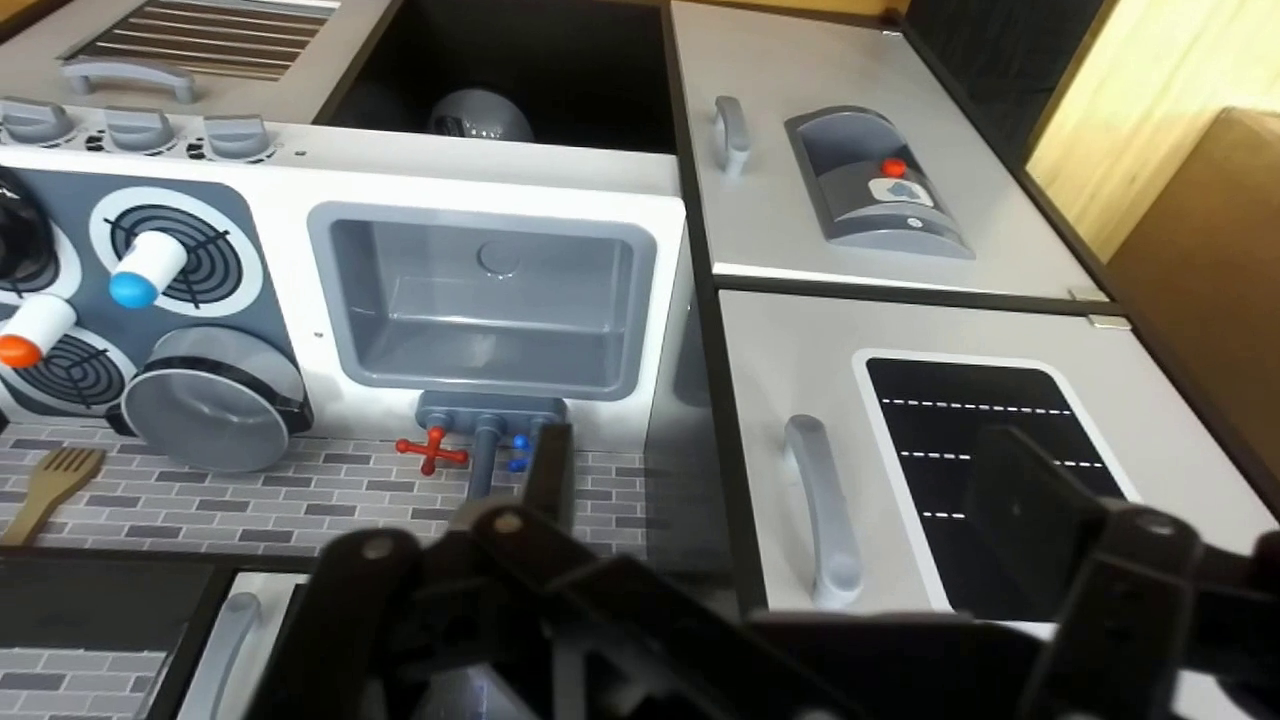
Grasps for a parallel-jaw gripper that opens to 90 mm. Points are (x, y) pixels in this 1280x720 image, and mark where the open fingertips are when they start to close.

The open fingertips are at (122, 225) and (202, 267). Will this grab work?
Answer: No

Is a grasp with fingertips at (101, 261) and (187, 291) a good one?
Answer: Yes

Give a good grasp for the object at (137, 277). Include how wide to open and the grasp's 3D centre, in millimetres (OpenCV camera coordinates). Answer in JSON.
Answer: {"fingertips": [[107, 248], [185, 288]], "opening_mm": 52, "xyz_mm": [-345, -66, 516]}

